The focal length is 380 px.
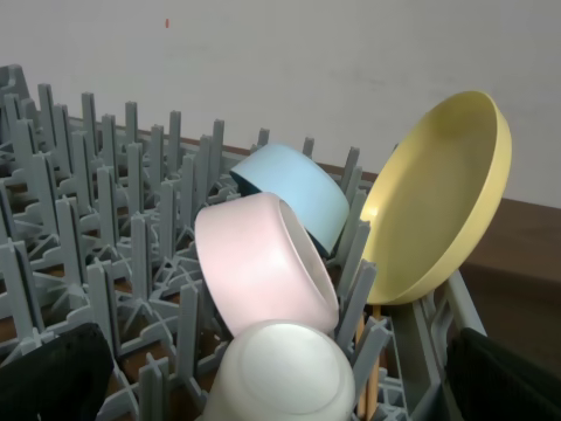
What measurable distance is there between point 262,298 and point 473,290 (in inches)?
11.44

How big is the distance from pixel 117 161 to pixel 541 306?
19.12 inches

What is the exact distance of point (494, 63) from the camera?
535 mm

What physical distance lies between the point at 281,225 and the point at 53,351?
149 millimetres

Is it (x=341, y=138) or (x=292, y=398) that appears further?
(x=341, y=138)

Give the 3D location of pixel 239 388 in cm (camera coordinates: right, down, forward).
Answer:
(-1.6, 6.9, 14.6)

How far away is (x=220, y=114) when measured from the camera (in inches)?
23.39

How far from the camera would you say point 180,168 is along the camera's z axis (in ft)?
1.585

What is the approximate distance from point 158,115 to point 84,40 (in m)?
0.144

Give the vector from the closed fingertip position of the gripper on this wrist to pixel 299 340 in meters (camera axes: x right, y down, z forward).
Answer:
(0.010, 0.025, 0.075)

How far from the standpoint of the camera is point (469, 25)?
51.3 cm

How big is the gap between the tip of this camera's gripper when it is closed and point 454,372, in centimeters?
4.5

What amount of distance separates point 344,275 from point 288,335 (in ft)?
0.520

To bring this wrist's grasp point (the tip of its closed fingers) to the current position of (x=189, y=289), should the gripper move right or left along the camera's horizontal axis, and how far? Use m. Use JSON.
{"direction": "left", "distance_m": 0.049}

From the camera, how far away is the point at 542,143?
23.10 inches

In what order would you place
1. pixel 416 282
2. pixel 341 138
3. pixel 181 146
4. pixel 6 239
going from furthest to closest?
1. pixel 341 138
2. pixel 181 146
3. pixel 6 239
4. pixel 416 282

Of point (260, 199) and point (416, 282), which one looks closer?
point (260, 199)

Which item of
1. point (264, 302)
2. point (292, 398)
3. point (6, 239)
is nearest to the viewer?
point (292, 398)

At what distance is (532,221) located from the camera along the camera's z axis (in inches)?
22.70

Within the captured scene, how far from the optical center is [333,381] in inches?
6.19

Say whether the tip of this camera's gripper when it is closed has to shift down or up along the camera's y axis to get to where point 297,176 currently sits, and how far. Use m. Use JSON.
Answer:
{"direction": "up", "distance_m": 0.061}

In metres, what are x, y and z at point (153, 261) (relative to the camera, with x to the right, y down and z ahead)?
(-0.113, 0.045, 0.337)

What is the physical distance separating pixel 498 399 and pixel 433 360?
0.609ft

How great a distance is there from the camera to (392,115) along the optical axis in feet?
1.903

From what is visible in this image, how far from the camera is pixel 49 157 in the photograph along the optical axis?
30.8 cm

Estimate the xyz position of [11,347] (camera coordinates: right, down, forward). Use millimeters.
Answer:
(-179, 91, 249)

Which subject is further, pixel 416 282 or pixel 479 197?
pixel 416 282
